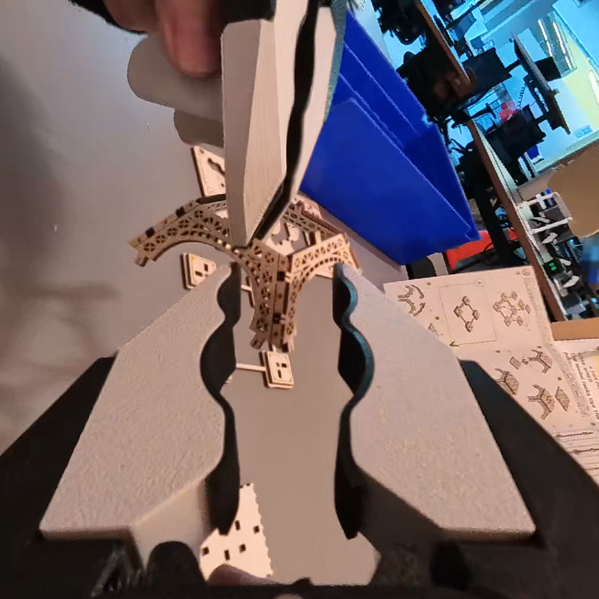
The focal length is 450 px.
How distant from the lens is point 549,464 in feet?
0.237

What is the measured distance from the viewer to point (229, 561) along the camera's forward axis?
220mm

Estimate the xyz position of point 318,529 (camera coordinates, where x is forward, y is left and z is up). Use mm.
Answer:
(279, -12, -144)

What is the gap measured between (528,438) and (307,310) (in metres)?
0.303

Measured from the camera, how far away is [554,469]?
0.071 metres

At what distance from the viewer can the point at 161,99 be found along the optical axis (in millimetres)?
151

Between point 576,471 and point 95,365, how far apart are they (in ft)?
0.286

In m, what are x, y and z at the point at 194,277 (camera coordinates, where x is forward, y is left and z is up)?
(0.280, 0.065, 0.013)

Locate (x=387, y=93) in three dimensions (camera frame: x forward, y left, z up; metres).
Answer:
(0.610, -0.116, 0.270)

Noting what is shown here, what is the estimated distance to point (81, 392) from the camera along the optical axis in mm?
83

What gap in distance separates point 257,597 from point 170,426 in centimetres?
3.3

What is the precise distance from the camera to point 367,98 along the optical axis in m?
0.606

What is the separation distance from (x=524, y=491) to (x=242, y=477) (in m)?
0.205

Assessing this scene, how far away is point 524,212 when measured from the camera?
6.732 ft

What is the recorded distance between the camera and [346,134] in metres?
0.396

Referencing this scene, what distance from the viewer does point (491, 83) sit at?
380.5cm

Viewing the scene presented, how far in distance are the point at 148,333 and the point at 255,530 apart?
0.601ft
